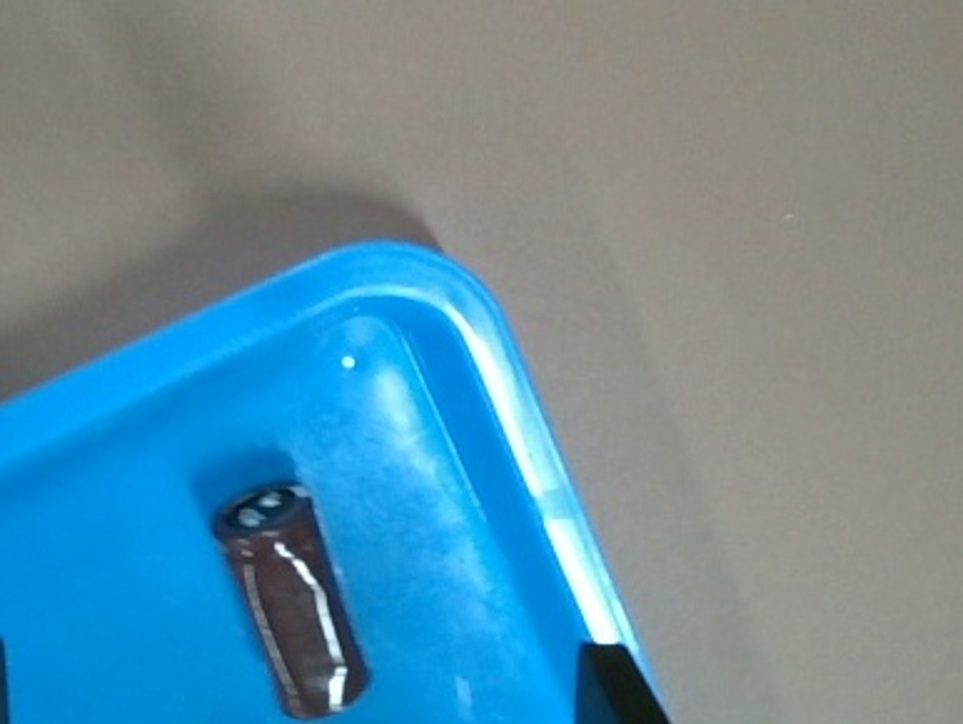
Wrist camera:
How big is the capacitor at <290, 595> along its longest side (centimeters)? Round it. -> Estimated 7 centimetres.
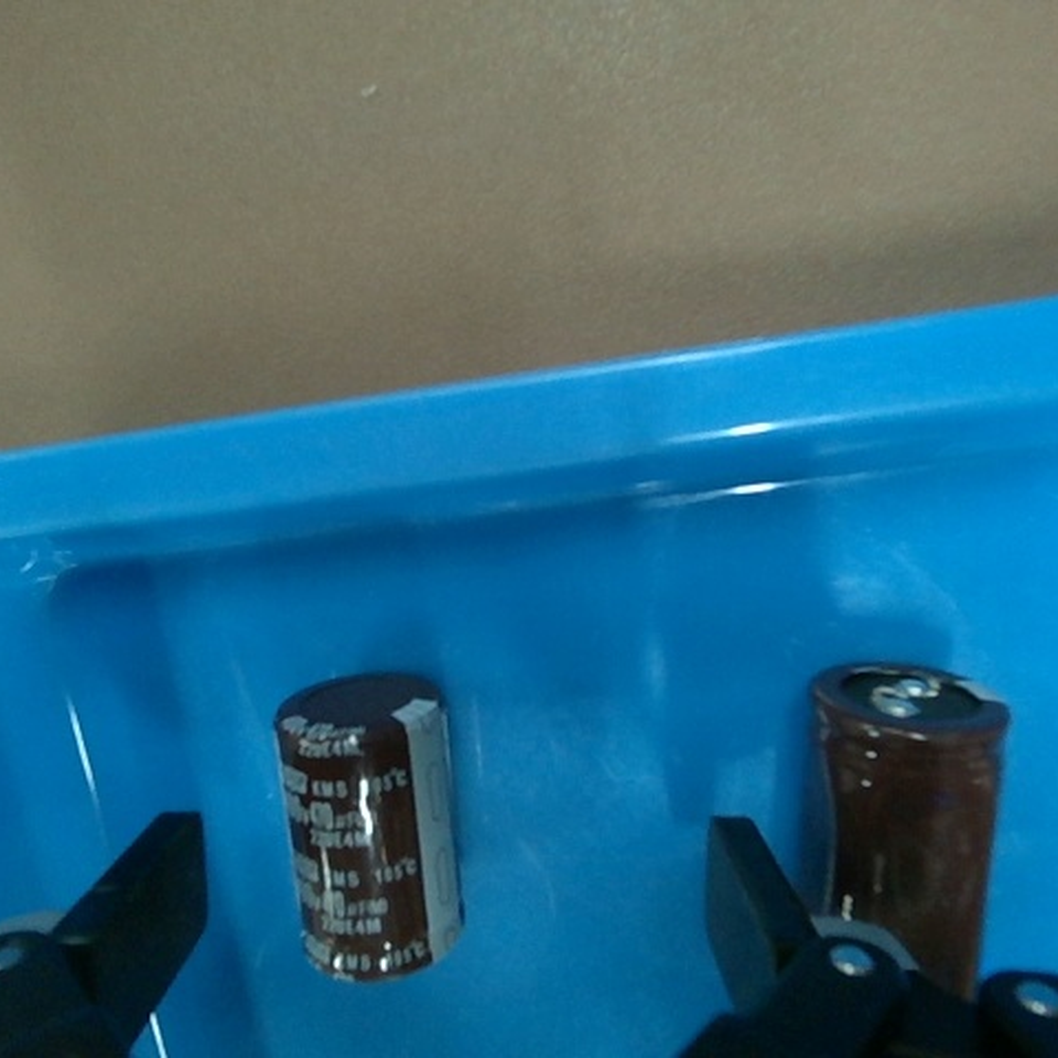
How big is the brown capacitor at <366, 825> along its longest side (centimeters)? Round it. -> Estimated 5 centimetres.
